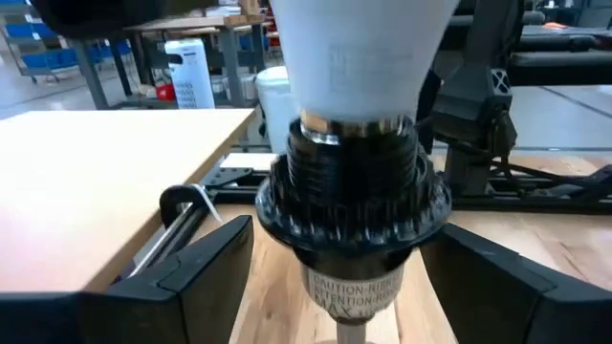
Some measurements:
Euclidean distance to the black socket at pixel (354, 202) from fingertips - 3.9 centimetres
